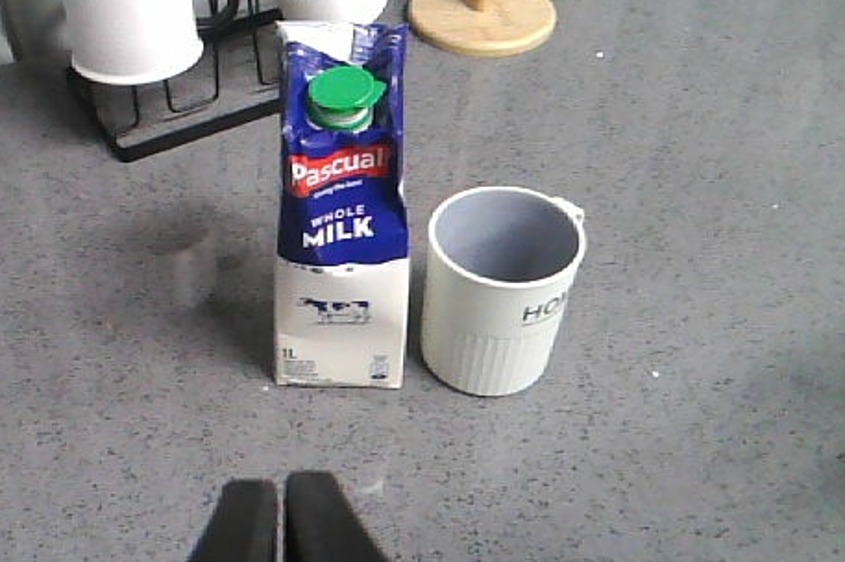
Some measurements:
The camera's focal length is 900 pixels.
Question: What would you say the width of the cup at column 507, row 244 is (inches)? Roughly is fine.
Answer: I'd say 3in.

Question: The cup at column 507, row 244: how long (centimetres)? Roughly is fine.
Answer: Roughly 12cm at its longest.

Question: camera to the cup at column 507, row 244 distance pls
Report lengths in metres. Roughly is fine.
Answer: That's 0.54m.

